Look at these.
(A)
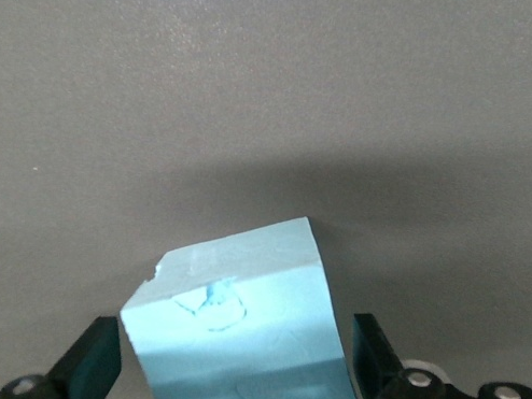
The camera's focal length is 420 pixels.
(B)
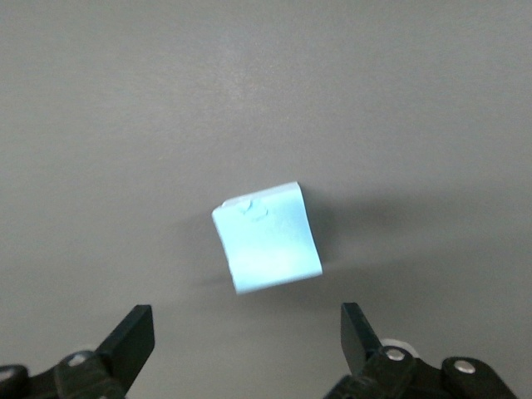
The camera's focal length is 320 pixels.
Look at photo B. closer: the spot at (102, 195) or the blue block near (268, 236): the blue block near (268, 236)
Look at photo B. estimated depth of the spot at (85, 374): 9.6 centimetres
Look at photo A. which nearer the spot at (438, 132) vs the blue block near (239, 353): the blue block near (239, 353)
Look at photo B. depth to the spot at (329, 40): 24.6 centimetres
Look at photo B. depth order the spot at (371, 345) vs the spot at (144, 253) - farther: the spot at (144, 253)
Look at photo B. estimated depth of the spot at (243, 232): 21.6 centimetres
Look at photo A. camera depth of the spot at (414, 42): 15.6 centimetres
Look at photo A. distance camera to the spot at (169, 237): 17.3 centimetres
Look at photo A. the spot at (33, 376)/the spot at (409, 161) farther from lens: the spot at (409, 161)
